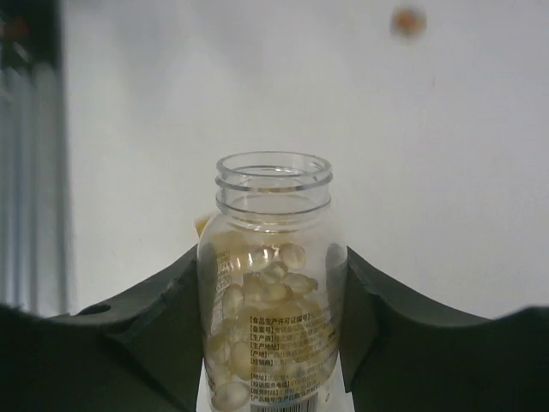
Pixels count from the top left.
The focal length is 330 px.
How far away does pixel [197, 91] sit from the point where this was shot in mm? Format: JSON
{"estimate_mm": 380}
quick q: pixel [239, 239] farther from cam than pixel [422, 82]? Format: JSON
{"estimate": false}
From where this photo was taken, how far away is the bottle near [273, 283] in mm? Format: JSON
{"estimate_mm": 94}
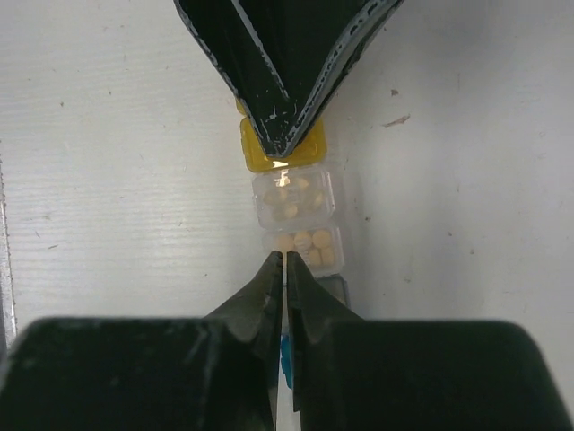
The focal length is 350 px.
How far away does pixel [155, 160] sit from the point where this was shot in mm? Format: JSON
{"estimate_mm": 201}
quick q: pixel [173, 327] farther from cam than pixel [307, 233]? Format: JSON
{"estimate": false}
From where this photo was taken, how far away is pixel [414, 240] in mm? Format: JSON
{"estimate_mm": 199}
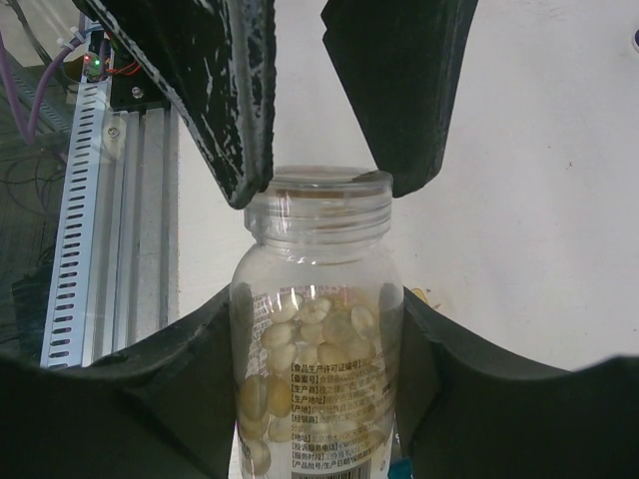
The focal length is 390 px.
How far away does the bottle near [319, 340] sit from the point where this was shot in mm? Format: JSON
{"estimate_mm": 94}
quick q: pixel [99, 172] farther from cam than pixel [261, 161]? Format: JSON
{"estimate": true}
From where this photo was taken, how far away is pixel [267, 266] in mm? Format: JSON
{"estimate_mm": 97}
